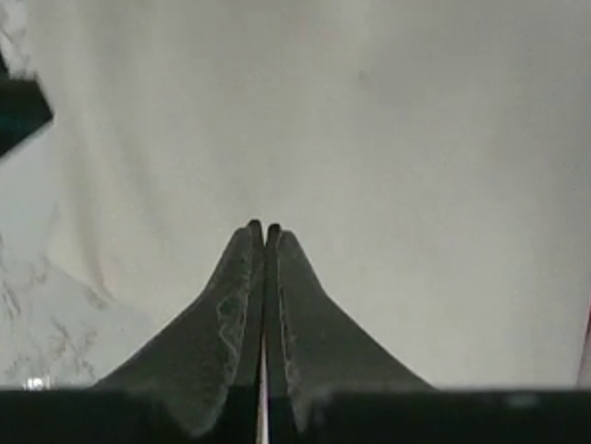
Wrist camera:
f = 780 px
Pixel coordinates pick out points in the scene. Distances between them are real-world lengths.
**Question:** How far off is pixel [169, 38] from pixel [500, 294]? Tell me briefly.
**Answer:** Best guess: 12.7 centimeters.

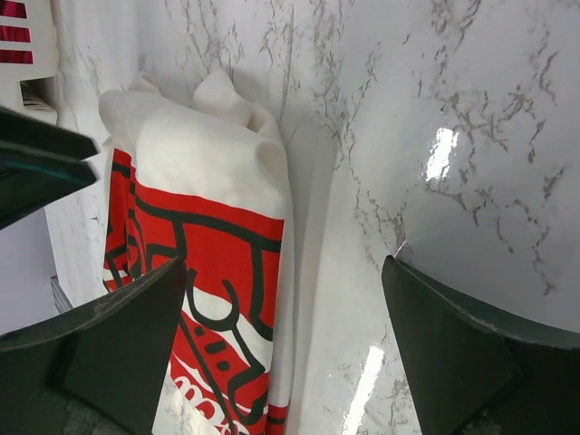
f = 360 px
**Question:** How far off is pixel [343, 24] from pixel [258, 275]? Tell me briefly.
**Answer:** Best guess: 11.7 centimeters.

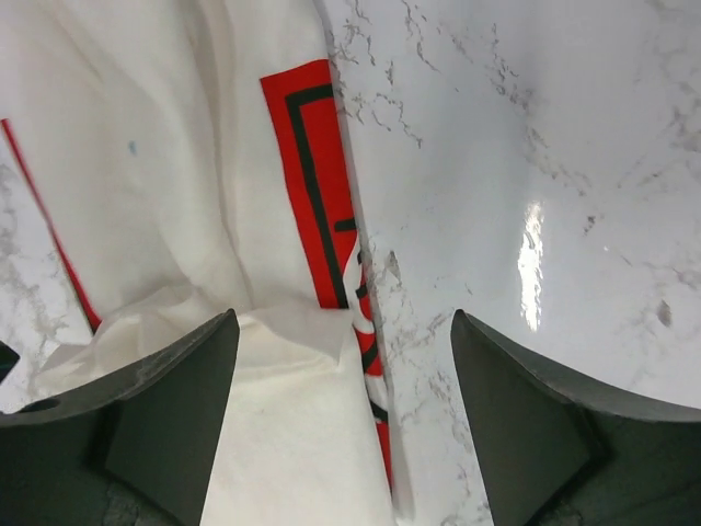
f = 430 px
**Question:** How far off is pixel [141, 399] from pixel [307, 219]? Tell me briefly.
**Answer:** Best guess: 14.8 centimeters.

